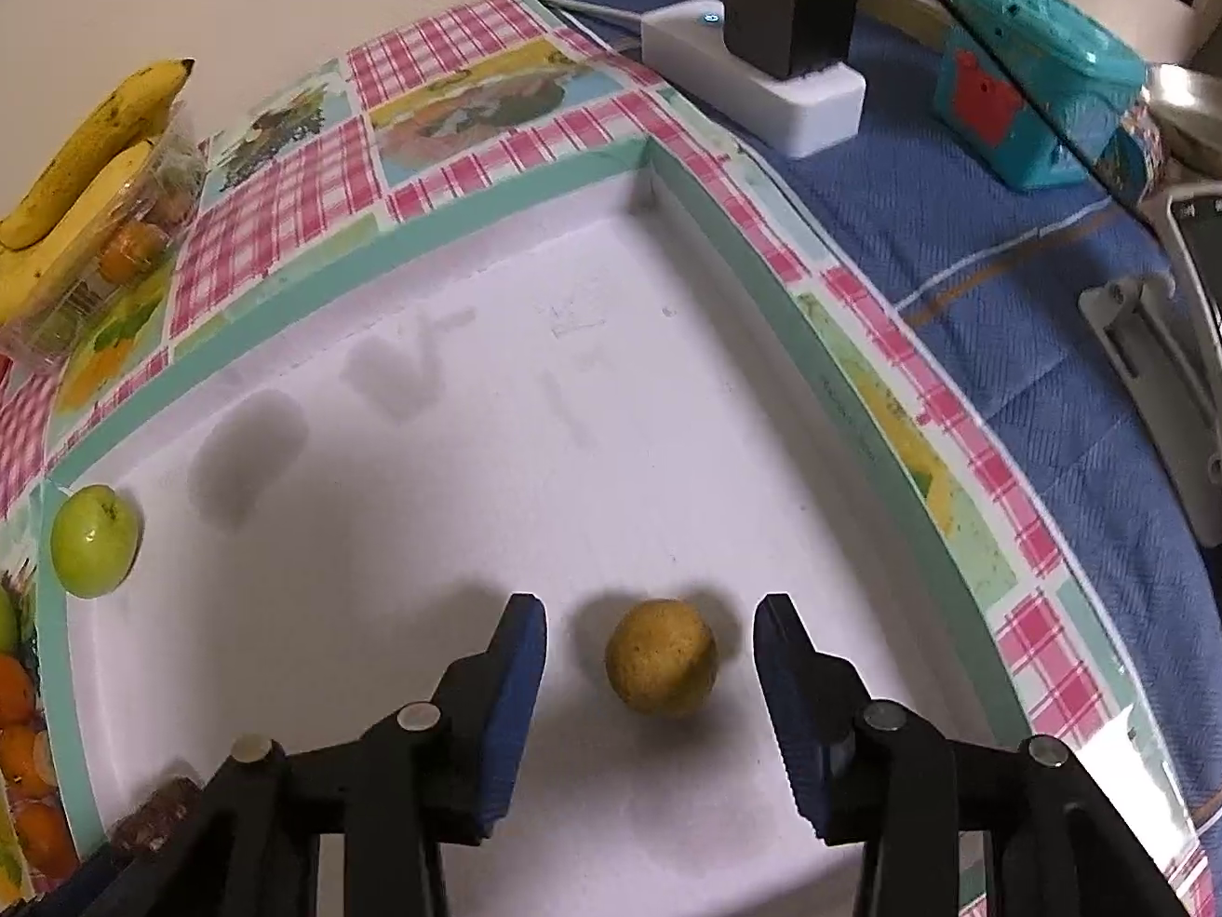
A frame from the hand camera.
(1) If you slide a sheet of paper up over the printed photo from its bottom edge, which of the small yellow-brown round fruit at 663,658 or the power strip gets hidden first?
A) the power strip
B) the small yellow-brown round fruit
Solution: B
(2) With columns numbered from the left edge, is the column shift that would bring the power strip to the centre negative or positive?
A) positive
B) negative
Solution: B
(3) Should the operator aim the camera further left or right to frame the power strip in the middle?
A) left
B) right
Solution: B
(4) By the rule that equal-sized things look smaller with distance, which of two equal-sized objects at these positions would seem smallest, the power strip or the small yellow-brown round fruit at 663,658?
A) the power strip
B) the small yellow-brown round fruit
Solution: A
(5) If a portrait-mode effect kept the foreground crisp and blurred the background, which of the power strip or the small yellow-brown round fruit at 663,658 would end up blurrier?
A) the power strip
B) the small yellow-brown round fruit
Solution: A
